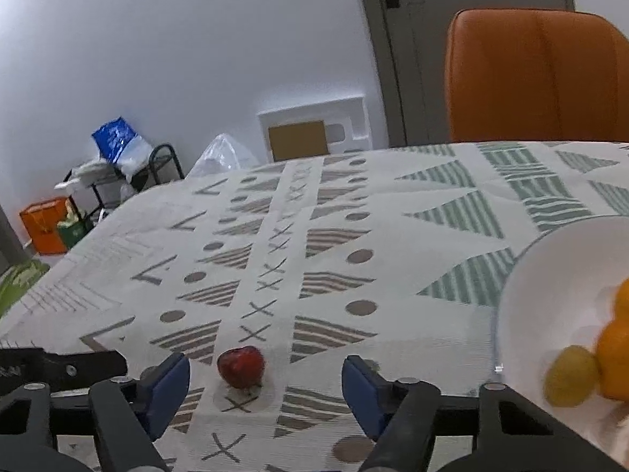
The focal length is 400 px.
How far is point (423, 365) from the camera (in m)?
0.19
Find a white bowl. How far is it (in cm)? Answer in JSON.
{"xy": [538, 276], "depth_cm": 16.9}
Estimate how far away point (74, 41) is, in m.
1.62
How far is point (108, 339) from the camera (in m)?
0.27
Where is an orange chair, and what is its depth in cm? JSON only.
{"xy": [554, 78], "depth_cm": 50.8}
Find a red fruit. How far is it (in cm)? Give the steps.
Location: (241, 366)
Edges: (219, 374), (264, 365)
Size in pixels = sqrt((264 - 219)**2 + (374 - 365)**2) = 46 px
Real size ~ 2.4 cm
Depth = focal length * real size / size in pixels = 400 * 2.4 / 46 = 20.9 cm
